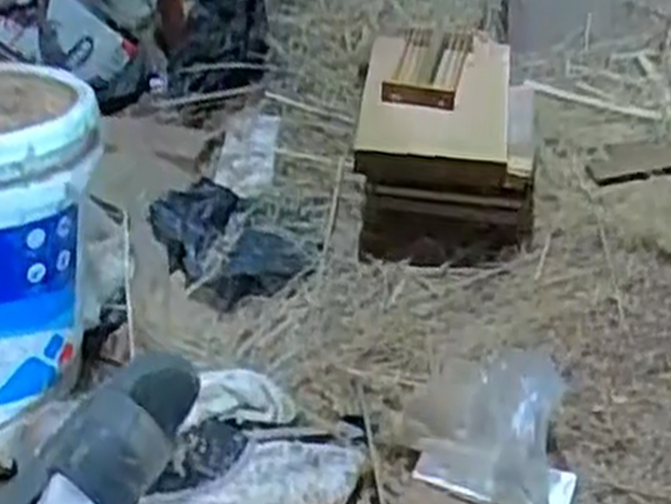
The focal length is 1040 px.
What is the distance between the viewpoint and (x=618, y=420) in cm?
116.3

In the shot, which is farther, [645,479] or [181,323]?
[181,323]

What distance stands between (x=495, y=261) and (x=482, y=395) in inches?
16.04

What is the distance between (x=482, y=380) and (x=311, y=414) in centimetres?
19.0

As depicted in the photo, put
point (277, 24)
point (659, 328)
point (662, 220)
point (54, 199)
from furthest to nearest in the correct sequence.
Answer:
point (277, 24)
point (662, 220)
point (659, 328)
point (54, 199)

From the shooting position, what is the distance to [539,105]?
1.640 m

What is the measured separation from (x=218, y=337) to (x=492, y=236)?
401 mm

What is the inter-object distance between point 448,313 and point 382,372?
0.148m

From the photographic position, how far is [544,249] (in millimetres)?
1422

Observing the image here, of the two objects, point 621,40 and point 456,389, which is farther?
point 621,40

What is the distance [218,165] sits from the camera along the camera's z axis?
1.567m

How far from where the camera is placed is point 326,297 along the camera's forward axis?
1.315m

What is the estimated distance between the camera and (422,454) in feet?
3.498

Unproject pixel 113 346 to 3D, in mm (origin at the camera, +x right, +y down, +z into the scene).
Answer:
(-274, 116, 1276)

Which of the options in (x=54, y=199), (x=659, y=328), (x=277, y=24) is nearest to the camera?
(x=54, y=199)

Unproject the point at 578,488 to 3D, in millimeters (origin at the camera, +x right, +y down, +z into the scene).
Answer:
(254, 247, 1086)

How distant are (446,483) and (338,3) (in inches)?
38.43

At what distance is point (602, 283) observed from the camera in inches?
53.34

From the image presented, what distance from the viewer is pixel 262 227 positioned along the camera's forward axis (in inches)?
54.67

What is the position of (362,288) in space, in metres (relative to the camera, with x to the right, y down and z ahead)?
(0.034, 0.047, 1.340)

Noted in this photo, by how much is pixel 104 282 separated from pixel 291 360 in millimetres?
261

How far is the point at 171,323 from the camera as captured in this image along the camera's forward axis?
1288 mm

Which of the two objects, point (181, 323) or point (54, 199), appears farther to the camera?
point (181, 323)
